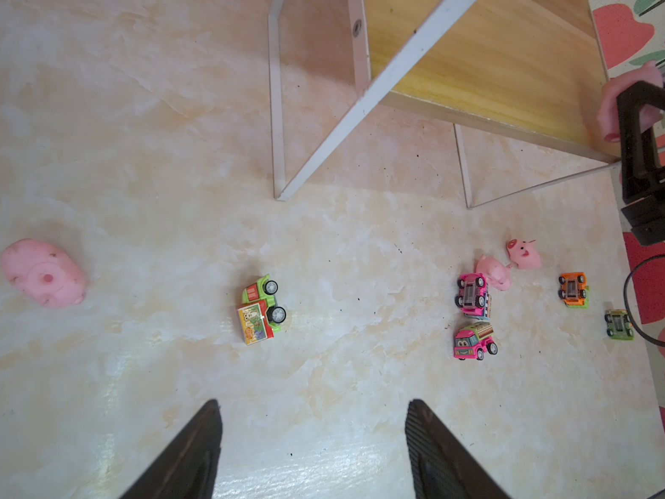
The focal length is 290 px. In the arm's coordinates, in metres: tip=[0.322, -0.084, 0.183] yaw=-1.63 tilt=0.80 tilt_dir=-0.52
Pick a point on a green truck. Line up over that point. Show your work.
Green truck: at (263, 308)
Where the gripper would land: (235, 355)
Error right in the image ≈ 0.016 m
Error up in the image ≈ 0.037 m
Image right, in the arm's axes = (cos(yaw), sin(yaw)) = (cos(-1.63), sin(-1.63)) = (-0.059, -0.998)
Image up, in the arm's axes = (-sin(yaw), cos(yaw)) = (0.998, -0.059)
Move = error right × image right + error up × image up = 0.016 × (-0.059, -0.998) + 0.037 × (0.998, -0.059) = (0.036, -0.018) m
Target = tip + move = (0.322, -0.084) + (0.036, -0.018) = (0.358, -0.102) m
Distance to move = √(0.036² + (-0.018)²) = 0.040 m
Lined up before the move (within 0.02 m)? 0.040 ≥ 0.02, so no
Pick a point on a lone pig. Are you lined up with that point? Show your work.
Lone pig: at (42, 274)
Where the gripper would land: (235, 355)
Error right in the image ≈ -0.130 m
Error up in the image ≈ 0.055 m
Image right, in the arm's axes = (cos(yaw), sin(yaw)) = (cos(-1.63), sin(-1.63)) = (-0.059, -0.998)
Image up, in the arm's axes = (-sin(yaw), cos(yaw)) = (0.998, -0.059)
Move = error right × image right + error up × image up = -0.130 × (-0.059, -0.998) + 0.055 × (0.998, -0.059) = (0.063, 0.126) m
Target = tip + move = (0.322, -0.084) + (0.063, 0.126) = (0.385, 0.042) m
Distance to move = √(0.063² + 0.126²) = 0.141 m
Lined up (within 0.02 m)? 0.141 ≥ 0.02, so no
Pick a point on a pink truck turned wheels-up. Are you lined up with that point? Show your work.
Pink truck turned wheels-up: at (471, 290)
Where the gripper would land: (235, 355)
Error right in the image ≈ 0.280 m
Error up in the image ≈ 0.061 m
Image right, in the arm's axes = (cos(yaw), sin(yaw)) = (cos(-1.63), sin(-1.63)) = (-0.059, -0.998)
Image up, in the arm's axes = (-sin(yaw), cos(yaw)) = (0.998, -0.059)
Move = error right × image right + error up × image up = 0.280 × (-0.059, -0.998) + 0.061 × (0.998, -0.059) = (0.044, -0.283) m
Target = tip + move = (0.322, -0.084) + (0.044, -0.283) = (0.366, -0.367) m
Distance to move = √(0.044² + (-0.283)²) = 0.286 m
Lined up (within 0.02 m)? 0.286 ≥ 0.02, so no
